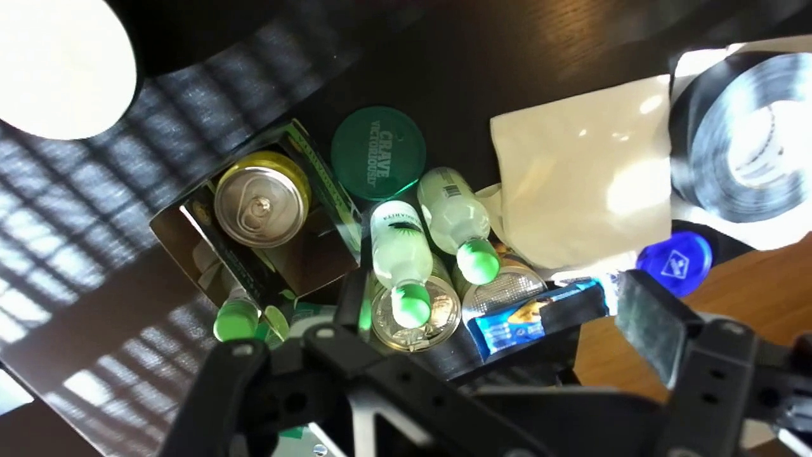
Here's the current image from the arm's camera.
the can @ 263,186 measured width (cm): 6.1
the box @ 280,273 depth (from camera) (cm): 34.2
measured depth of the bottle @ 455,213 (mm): 350
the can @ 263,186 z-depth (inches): 11.2
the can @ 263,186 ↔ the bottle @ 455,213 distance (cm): 14.1
